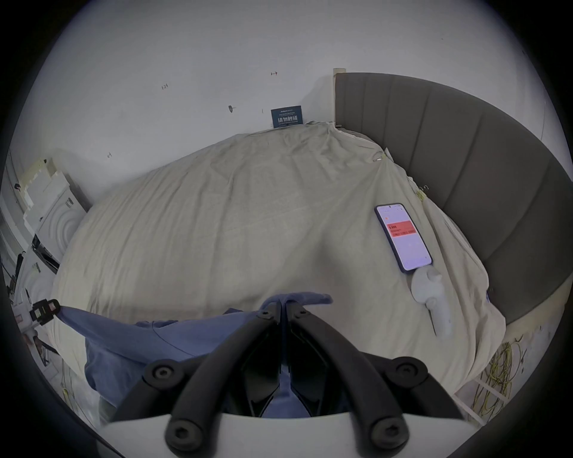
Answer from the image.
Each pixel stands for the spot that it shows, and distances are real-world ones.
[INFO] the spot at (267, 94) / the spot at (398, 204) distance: 88.4cm
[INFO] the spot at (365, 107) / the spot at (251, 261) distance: 67.0cm
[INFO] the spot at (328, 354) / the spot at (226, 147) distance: 89.2cm
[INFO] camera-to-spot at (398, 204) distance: 34.0cm
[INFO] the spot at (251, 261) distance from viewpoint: 31.4cm
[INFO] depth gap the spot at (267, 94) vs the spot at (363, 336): 54.0cm
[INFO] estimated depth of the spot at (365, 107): 49.6cm
